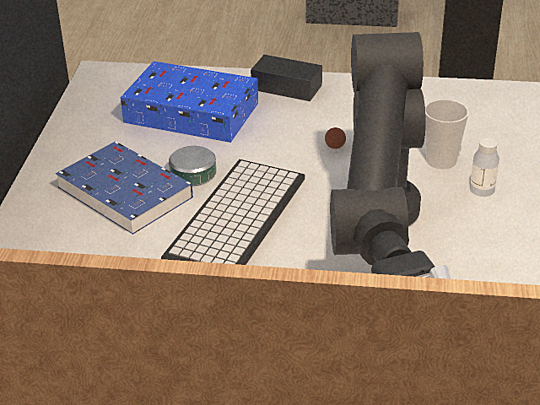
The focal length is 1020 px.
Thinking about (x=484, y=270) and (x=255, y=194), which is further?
(x=255, y=194)

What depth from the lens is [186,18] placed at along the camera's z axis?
13.337 feet

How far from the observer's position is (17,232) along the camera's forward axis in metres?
1.722

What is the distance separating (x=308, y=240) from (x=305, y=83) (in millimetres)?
448

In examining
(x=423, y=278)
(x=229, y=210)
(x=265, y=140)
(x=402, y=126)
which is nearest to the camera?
(x=423, y=278)

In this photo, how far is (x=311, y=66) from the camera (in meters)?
2.065

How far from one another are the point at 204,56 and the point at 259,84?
1779 millimetres

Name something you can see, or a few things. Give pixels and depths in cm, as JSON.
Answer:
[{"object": "ball", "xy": [335, 137], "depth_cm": 188.2}, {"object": "box", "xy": [190, 100], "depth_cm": 194.3}]

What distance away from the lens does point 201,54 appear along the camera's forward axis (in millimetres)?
3827

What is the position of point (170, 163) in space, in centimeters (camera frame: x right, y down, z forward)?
(-17.7, -7.0, 182.1)

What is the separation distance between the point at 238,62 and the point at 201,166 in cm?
202.0

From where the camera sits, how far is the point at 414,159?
1877 millimetres

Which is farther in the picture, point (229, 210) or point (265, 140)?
point (265, 140)

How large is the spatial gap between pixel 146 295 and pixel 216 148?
0.885 metres

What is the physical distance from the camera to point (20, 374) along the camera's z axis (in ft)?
3.783

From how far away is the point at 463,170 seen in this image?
1.844m

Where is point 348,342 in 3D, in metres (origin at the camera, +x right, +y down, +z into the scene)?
(0.082, 0.146, 1.059)

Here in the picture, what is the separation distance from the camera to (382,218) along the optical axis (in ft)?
4.702
